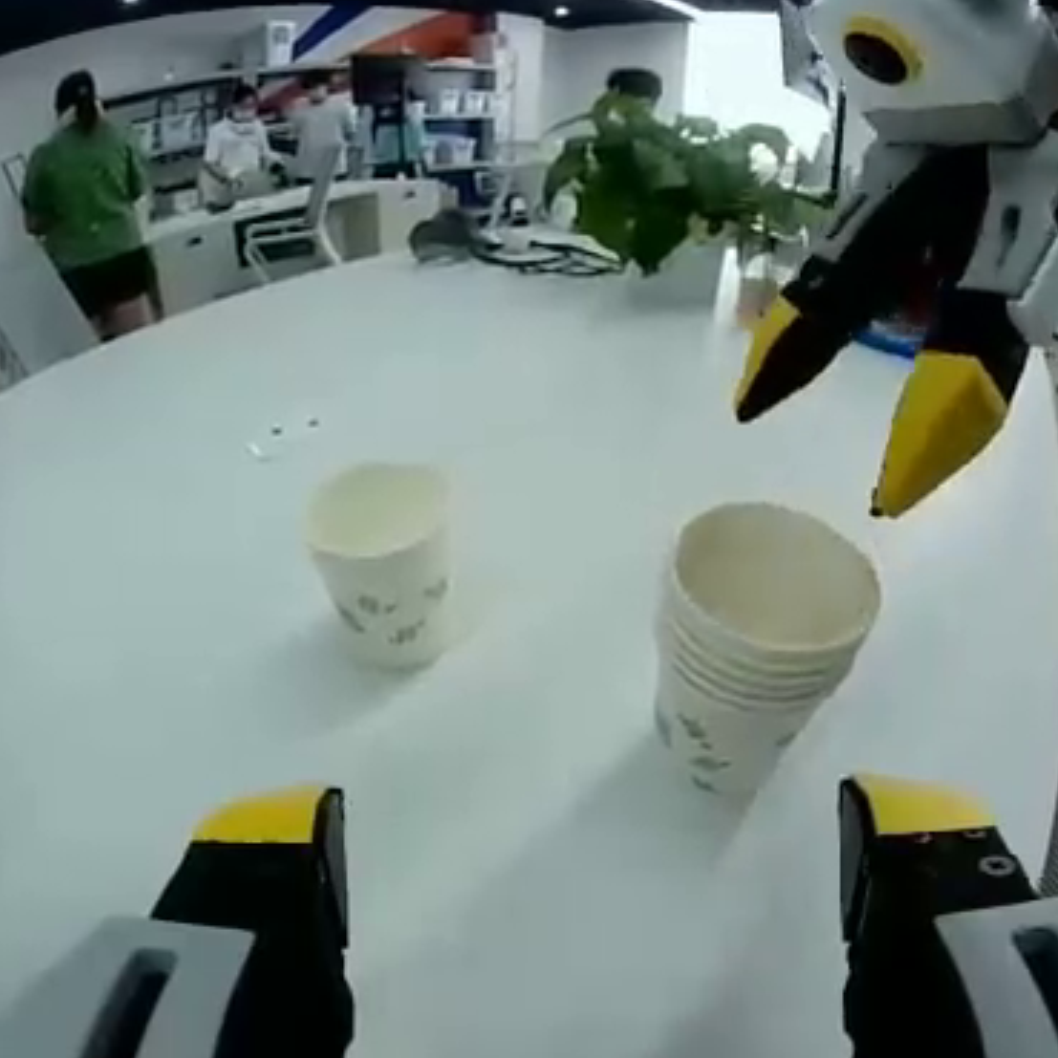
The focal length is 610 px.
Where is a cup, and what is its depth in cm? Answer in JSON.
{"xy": [377, 531], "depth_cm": 25.0}
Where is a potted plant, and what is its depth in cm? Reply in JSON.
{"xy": [669, 193], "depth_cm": 70.0}
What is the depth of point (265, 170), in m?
3.184
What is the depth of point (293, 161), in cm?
362.7
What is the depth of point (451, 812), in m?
0.226
